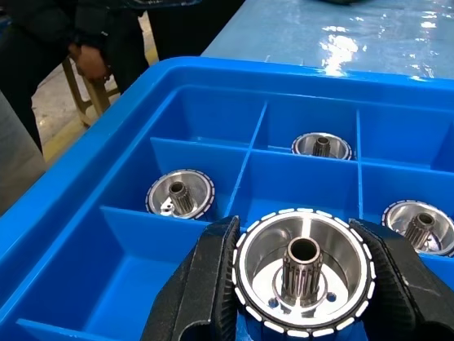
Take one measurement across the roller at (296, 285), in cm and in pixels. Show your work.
Physical span: about 3.3 cm
Edge pixels: (239, 305), (371, 261)
Apparent span = sqrt((371 - 239)^2 + (305 - 261)^2) = 139 px
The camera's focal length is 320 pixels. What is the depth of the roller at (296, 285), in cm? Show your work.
Depth = focal length * physical span / apparent span = 320 * 3.3 / 139 = 7.6 cm
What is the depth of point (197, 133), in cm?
20.5
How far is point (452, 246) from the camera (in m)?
0.133
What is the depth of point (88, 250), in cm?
12.6
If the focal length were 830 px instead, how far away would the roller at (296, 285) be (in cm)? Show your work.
Depth = focal length * physical span / apparent span = 830 * 3.3 / 139 = 19.7 cm
